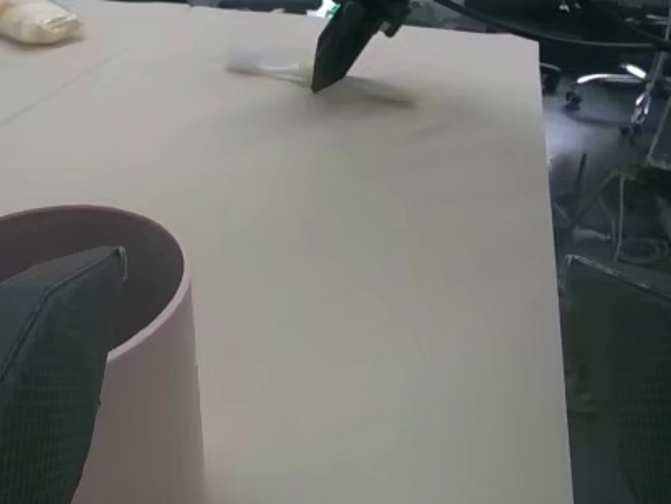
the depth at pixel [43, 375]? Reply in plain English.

Somewhere near 69 millimeters.

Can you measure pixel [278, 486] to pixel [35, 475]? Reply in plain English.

About 175 millimeters, straight-line.

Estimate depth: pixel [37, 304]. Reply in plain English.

It's roughly 71 millimeters from the lens.

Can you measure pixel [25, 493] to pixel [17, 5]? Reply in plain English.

I'd say 719 millimeters.

